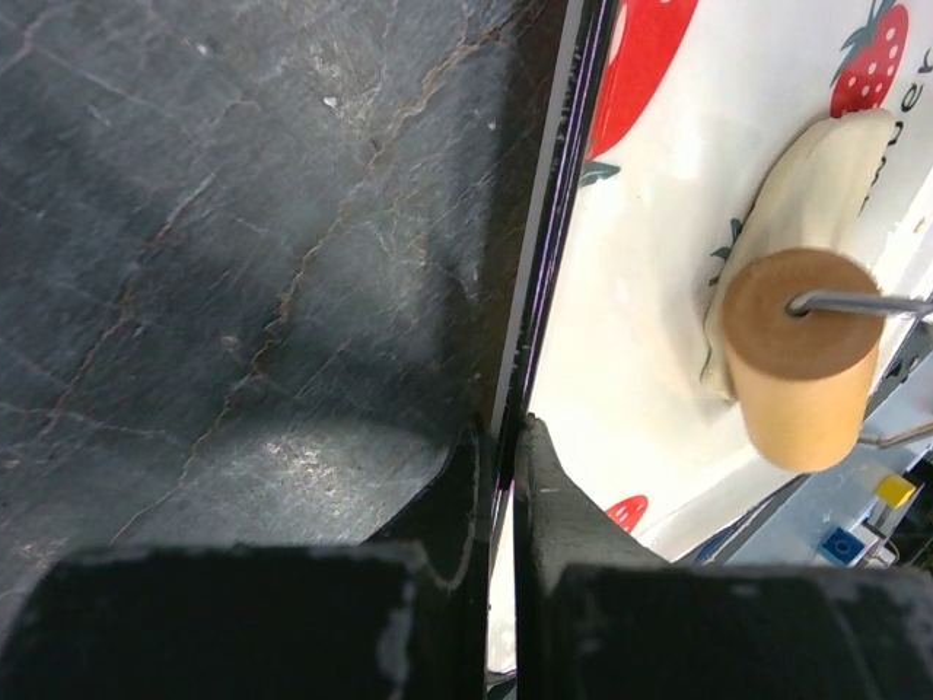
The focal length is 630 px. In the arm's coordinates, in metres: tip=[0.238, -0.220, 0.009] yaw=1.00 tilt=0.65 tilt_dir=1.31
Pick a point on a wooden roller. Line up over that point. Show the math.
Wooden roller: pixel (801, 358)
Going straight down, the gripper lands at: (492, 417)
Gap right in the picture ≈ 0.075 m
Gap up in the picture ≈ 0.003 m
Picture right, in the arm's axes = (cos(yaw), sin(yaw)) = (cos(1.00), sin(1.00)) = (0.540, 0.841)
Picture up, in the arm's axes = (-sin(yaw), cos(yaw)) = (-0.841, 0.540)
Move = gap right · picture right + gap up · picture up = 0.075 · (0.540, 0.841) + 0.003 · (-0.841, 0.540) = (0.038, 0.065) m
New position = tip + move = (0.238, -0.220) + (0.038, 0.065) = (0.276, -0.155) m
Length of the move = √(0.038² + 0.065²) = 0.075 m
Lined up already (within 0.02 m)? 0.075 ≥ 0.02, so no
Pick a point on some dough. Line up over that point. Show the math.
Dough: pixel (814, 190)
Going straight down, the gripper lands at: (492, 417)
Gap right in the picture ≈ 0.107 m
Gap up in the picture ≈ 0.032 m
Picture right, in the arm's axes = (cos(yaw), sin(yaw)) = (cos(1.00), sin(1.00)) = (0.540, 0.841)
Picture up, in the arm's axes = (-sin(yaw), cos(yaw)) = (-0.841, 0.540)
Move = gap right · picture right + gap up · picture up = 0.107 · (0.540, 0.841) + 0.032 · (-0.841, 0.540) = (0.031, 0.107) m
New position = tip + move = (0.238, -0.220) + (0.031, 0.107) = (0.269, -0.113) m
Length of the move = √(0.031² + 0.107²) = 0.111 m
Lined up already (within 0.02 m)? 0.111 ≥ 0.02, so no
